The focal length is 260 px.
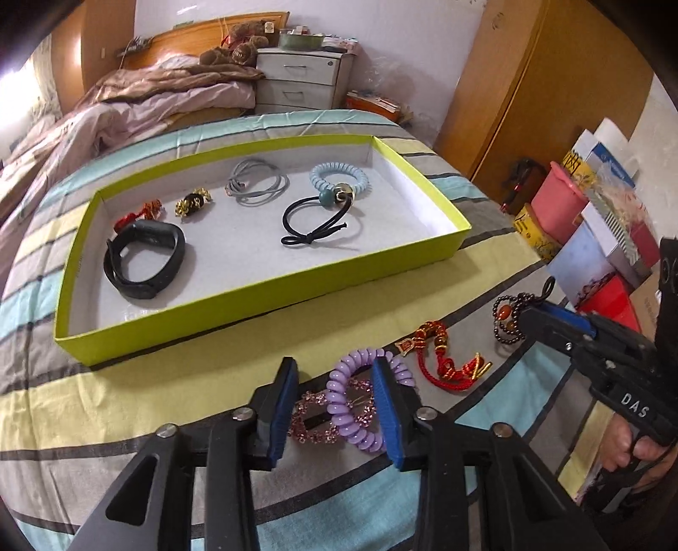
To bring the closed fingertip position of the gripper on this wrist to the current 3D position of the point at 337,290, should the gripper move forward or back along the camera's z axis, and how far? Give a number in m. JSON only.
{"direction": "forward", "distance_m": 0.027}

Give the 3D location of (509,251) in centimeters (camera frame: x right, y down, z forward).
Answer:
(17.4, -4.5, 21.8)

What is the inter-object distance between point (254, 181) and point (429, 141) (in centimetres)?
160.4

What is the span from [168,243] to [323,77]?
45.74 inches

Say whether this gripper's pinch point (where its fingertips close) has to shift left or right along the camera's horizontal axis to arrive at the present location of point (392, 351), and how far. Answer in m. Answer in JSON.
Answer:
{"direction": "right", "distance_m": 0.032}

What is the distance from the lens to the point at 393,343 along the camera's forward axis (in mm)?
146

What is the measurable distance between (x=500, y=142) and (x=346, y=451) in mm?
969

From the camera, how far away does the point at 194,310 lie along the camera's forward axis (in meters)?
0.108

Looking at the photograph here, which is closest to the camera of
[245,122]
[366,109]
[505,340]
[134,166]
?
[505,340]

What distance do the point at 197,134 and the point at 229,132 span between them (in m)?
0.046

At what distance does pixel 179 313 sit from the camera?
0.341 feet

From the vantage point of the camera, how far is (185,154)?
22.8cm

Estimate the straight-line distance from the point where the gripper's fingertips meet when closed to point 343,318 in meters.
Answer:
0.029

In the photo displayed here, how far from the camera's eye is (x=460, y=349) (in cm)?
15.0

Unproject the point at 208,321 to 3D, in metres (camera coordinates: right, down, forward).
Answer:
(-0.066, 0.013, 0.122)

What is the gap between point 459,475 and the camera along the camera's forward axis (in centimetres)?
4.9

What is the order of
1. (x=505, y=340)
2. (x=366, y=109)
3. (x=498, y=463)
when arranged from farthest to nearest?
(x=366, y=109) > (x=505, y=340) > (x=498, y=463)

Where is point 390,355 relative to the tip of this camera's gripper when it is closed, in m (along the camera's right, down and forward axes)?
(0.029, -0.003, 0.003)

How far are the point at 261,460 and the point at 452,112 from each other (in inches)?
63.15

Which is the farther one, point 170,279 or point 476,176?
point 476,176

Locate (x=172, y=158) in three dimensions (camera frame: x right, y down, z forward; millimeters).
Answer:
(-185, -156, 222)

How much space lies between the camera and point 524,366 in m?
0.149

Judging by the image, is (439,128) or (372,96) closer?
(372,96)

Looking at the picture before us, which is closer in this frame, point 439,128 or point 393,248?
point 393,248

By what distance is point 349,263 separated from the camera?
13.5 centimetres

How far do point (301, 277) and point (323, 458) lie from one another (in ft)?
0.290

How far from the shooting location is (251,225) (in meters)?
0.175
